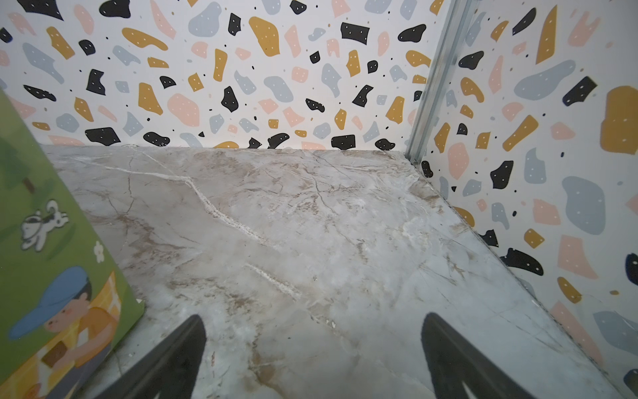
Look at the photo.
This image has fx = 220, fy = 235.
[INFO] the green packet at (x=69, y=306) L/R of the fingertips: left
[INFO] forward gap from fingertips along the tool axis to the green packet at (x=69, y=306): 2.4 centimetres
